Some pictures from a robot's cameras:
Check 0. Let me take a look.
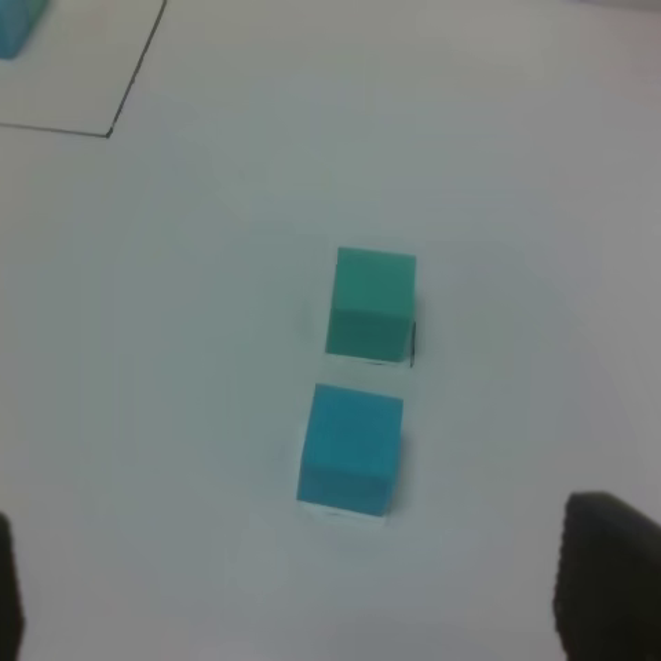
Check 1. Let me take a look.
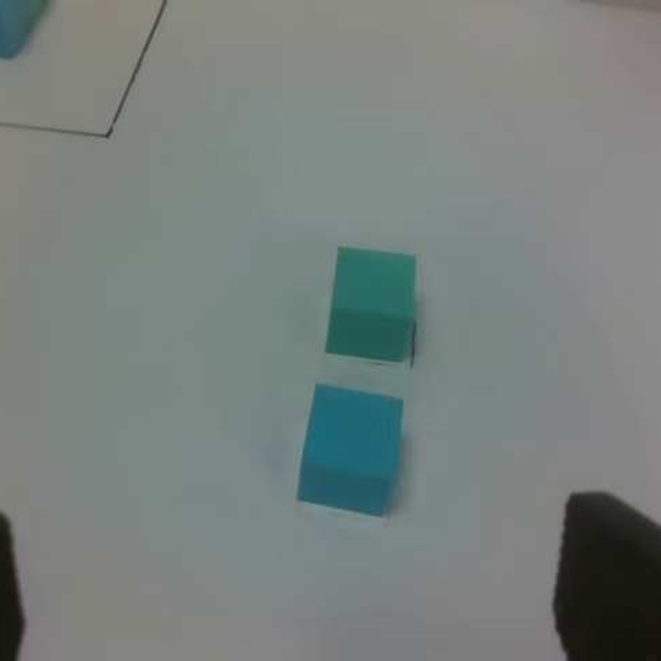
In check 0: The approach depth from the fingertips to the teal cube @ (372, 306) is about 28.0 centimeters.
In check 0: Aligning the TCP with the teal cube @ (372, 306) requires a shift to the right.
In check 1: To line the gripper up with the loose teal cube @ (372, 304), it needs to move 6.5 centimeters right.
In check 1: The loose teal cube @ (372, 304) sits 40.9 centimeters from the camera.
